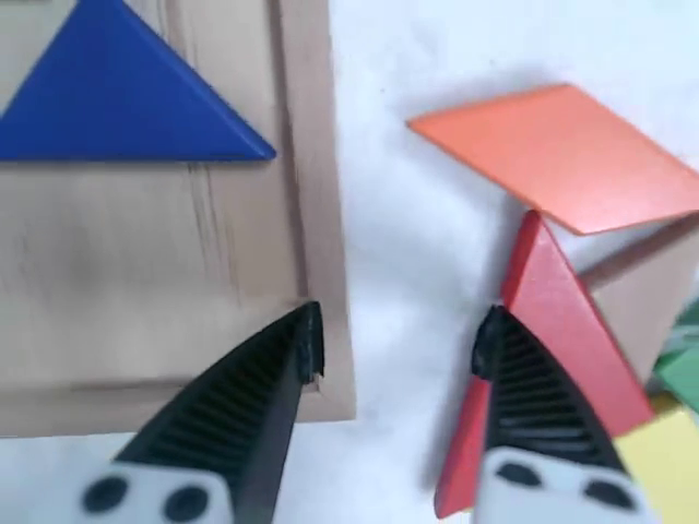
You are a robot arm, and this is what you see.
Where along the depth axis is the red triangle at (563,328), counting from the camera?
A: 127 mm B: 270 mm
Answer: A
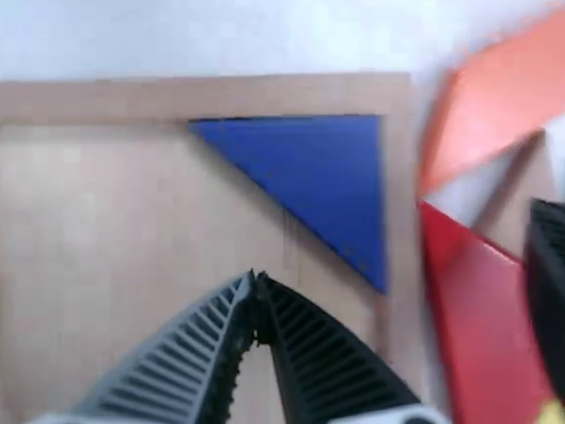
Where along the depth axis is the spot at pixel (391,82), counting from the camera?
A: 58 mm B: 120 mm C: 247 mm D: 28 mm
Answer: B
